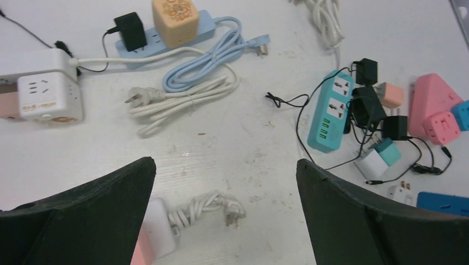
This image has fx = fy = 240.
- Viewing this image upside down (turned, not mirrored), which side of the teal power strip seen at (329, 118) is the white plug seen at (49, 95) on, right or left?
= right
- Should a gripper that must stay clear of the teal power strip avoid moving right from the white plug, as seen by the camera?
= yes
